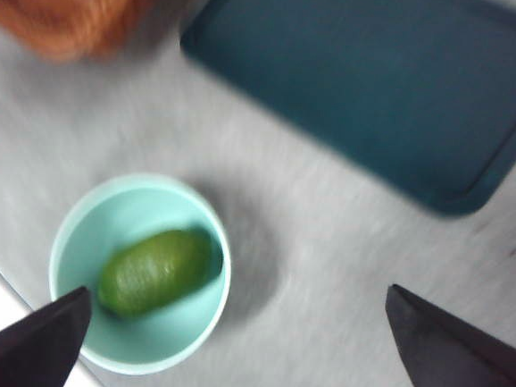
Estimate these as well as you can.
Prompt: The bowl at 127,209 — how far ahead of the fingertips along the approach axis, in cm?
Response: roughly 16.2 centimeters

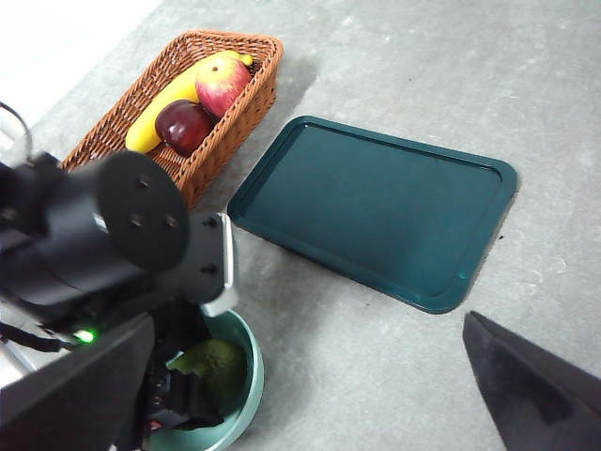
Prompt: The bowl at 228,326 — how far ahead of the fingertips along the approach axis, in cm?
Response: roughly 19.4 centimeters

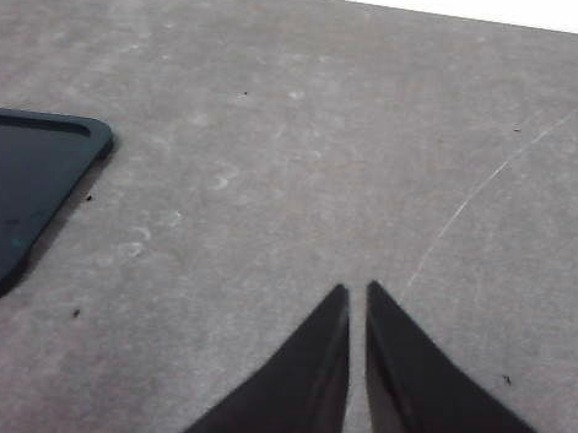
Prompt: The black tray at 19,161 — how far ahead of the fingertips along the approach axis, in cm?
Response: roughly 20.4 centimeters

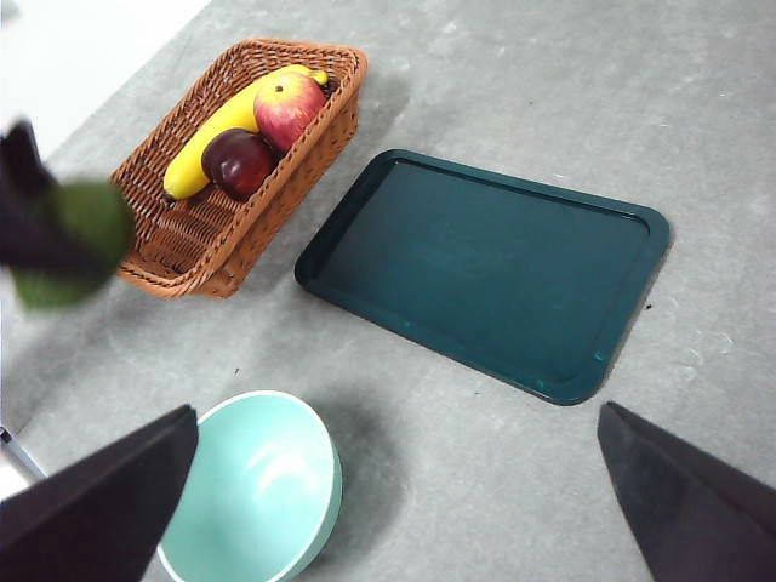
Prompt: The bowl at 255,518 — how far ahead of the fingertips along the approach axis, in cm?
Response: roughly 18.1 centimeters

